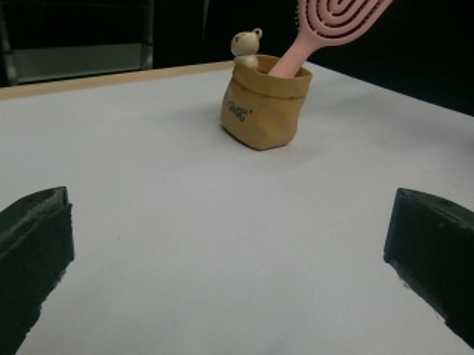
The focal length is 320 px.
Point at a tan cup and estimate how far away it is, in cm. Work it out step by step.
Location: (264, 98)
Endpoints: (225, 92), (298, 112)
Apparent size = √((298 − 225)² + (112 − 92)²) = 76 px
Physical size ≈ 7.6 cm
Depth = focal length × physical size / apparent size = 320 × 7.6 / 76 = 32.0 cm
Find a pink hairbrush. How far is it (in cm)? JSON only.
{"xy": [334, 19], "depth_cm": 28.2}
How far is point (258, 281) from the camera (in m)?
0.191
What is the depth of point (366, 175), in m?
0.317
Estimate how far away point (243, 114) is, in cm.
31.7
